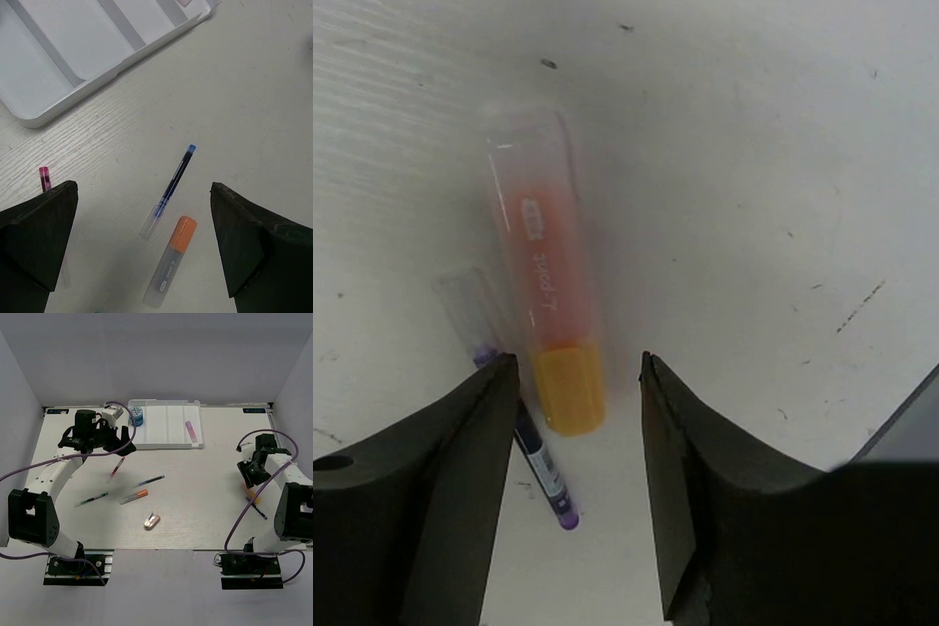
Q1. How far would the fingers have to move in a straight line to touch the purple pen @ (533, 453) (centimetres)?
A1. 8.1

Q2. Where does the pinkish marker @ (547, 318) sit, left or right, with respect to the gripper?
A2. left

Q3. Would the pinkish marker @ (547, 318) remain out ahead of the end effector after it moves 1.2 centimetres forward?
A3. yes

